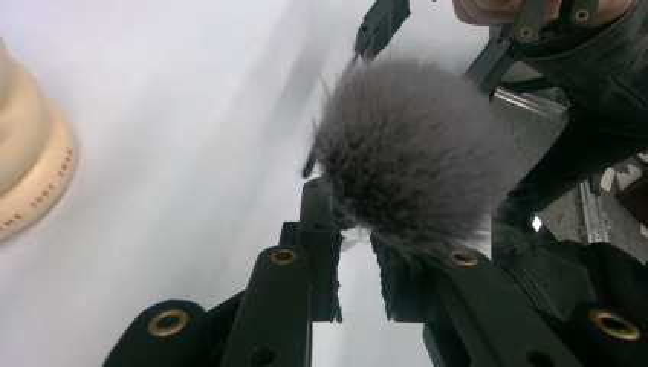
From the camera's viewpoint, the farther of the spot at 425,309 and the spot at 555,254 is the spot at 555,254.
